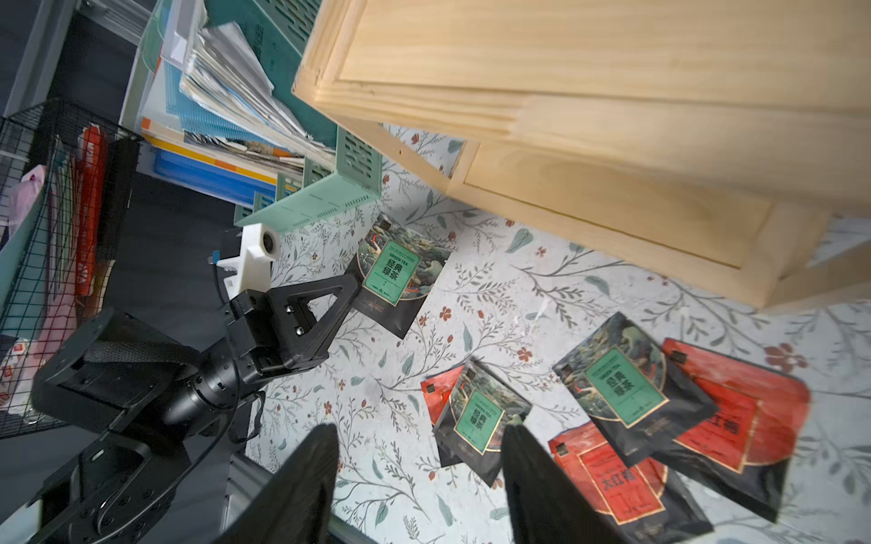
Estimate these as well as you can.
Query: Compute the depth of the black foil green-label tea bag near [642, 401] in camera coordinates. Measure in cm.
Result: ~24.8 centimeters
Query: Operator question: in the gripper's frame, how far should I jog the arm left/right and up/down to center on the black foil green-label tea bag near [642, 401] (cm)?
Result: 17.8 centimeters to the right and 11.5 centimeters down
